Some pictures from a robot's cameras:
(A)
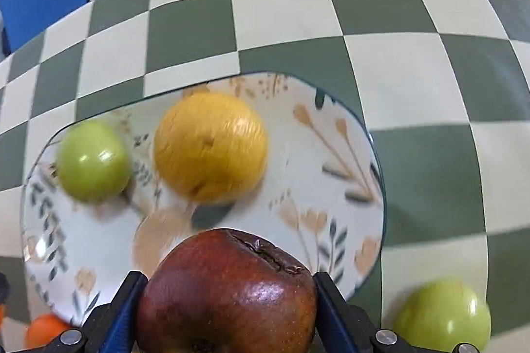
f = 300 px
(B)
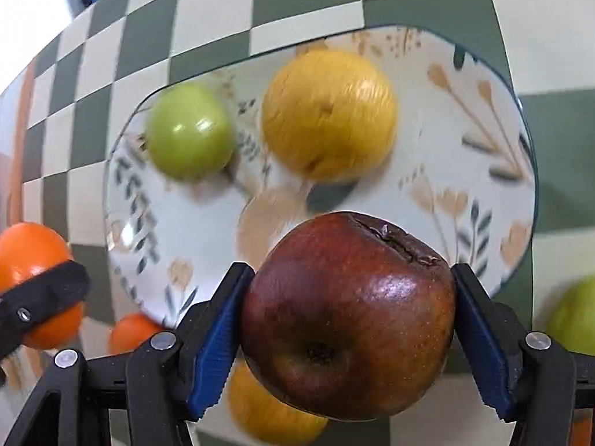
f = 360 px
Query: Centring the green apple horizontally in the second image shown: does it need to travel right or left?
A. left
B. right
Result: B
